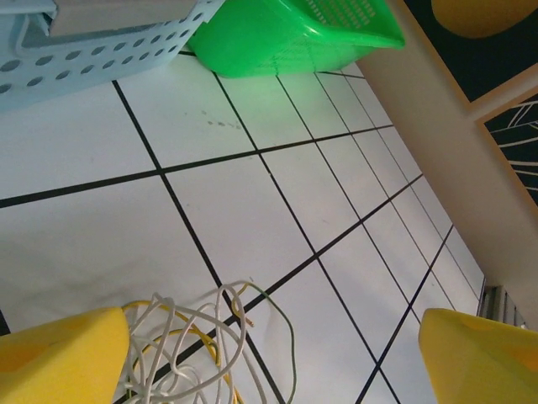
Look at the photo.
From the tips of the fingers, how far forward along the approach axis is the green plastic basket located at [253, 37]?
Answer: Looks like 206 millimetres.
How much more forward travel do the fingers need to be level with the light blue basket located at [42, 66]?
Answer: Approx. 88 millimetres.
Does the end effector have to travel left to line up with the light blue basket located at [42, 66]?
Answer: Yes
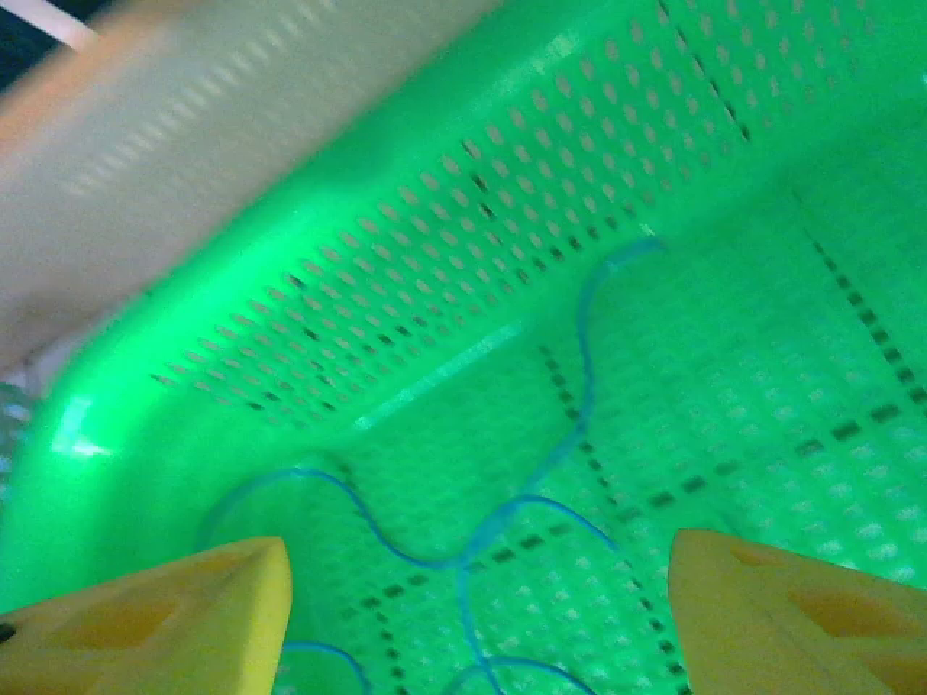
From the tips of the fingers, how far forward along the approach axis is the green basket located at [371, 332]?
Answer: Looks like 117 millimetres.
Does the end effector have to travel left to line up with the green basket located at [371, 332]?
Answer: Yes
